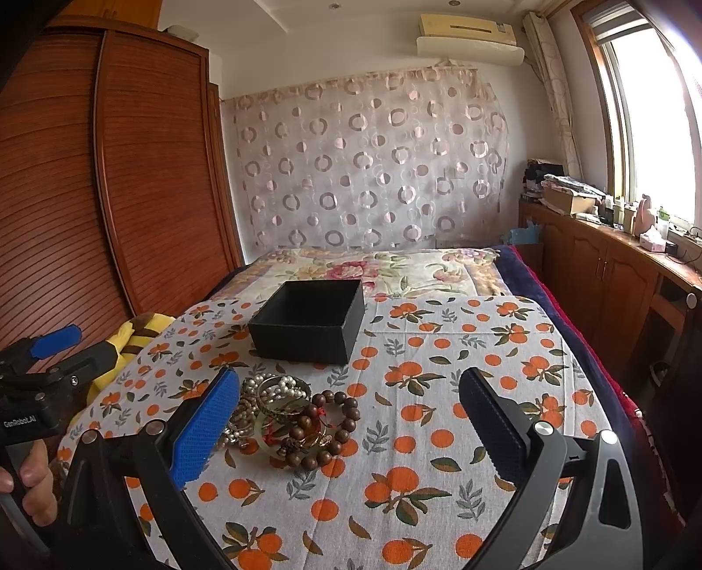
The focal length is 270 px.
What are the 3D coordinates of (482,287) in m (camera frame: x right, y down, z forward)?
(0.544, -0.033, 1.012)

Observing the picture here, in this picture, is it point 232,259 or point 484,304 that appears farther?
point 232,259

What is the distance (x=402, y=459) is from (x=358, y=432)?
5.1cm

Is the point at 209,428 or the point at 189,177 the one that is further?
the point at 189,177

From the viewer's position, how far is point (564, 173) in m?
1.394

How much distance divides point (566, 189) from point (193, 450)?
6.084ft

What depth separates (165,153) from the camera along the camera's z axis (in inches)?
33.42

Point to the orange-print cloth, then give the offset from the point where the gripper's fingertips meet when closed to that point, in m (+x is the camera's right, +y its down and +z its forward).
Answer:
(461, 351), offset (0.137, 0.032, 0.181)

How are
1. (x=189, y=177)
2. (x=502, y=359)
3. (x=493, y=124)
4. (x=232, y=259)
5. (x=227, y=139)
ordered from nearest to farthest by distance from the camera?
(x=502, y=359)
(x=189, y=177)
(x=232, y=259)
(x=493, y=124)
(x=227, y=139)

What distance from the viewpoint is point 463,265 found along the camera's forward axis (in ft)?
4.045

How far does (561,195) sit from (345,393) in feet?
5.864

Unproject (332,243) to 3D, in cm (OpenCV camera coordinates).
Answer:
(-14.7, -44.5, 227.5)

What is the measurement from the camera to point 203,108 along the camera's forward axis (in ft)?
3.342

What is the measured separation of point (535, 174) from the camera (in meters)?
1.553

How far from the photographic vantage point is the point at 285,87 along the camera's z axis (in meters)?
1.702

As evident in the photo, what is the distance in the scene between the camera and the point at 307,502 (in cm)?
16.8

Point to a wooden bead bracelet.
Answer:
[327, 427]

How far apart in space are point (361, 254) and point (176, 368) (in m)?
1.251

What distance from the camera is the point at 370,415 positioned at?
0.809 ft

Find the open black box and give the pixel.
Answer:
(307, 322)
